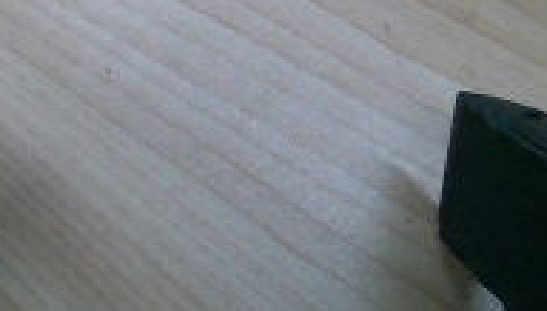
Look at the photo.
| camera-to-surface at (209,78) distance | 0.115 m. |
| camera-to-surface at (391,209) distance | 0.110 m. |
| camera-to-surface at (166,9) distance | 0.119 m. |
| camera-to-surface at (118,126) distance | 0.108 m. |
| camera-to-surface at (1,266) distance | 0.095 m. |
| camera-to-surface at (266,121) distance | 0.113 m. |
